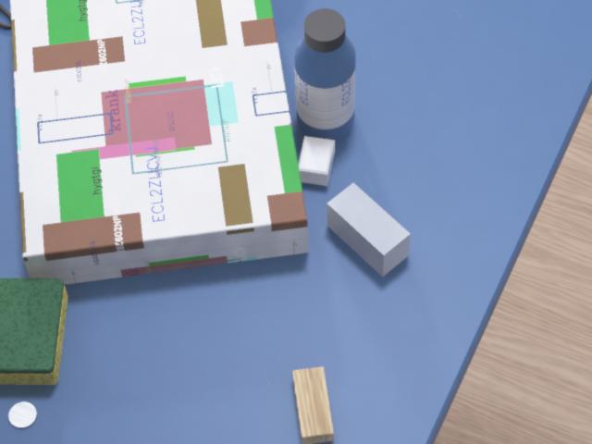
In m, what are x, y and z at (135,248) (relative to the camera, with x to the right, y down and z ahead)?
(-0.114, 0.019, 1.059)

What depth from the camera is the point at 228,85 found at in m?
1.121

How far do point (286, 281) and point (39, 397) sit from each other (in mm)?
195

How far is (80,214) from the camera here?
1065 mm

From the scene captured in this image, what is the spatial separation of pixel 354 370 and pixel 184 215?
16.3 cm

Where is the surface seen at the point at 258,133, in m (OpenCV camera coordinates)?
(-0.028, -0.065, 1.098)

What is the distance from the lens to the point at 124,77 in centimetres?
112.7

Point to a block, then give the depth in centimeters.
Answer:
[313, 405], 102.0 centimeters

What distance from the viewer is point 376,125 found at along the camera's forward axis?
3.794 feet

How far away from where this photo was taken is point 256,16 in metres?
1.155

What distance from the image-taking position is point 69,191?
1.075m

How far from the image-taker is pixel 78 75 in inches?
44.46

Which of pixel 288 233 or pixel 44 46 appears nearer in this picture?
pixel 288 233

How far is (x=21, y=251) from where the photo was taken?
110.5cm

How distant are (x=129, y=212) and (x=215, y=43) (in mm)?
162

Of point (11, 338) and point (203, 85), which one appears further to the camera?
point (203, 85)

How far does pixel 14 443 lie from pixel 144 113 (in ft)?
0.858

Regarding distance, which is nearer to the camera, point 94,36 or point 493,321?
point 94,36
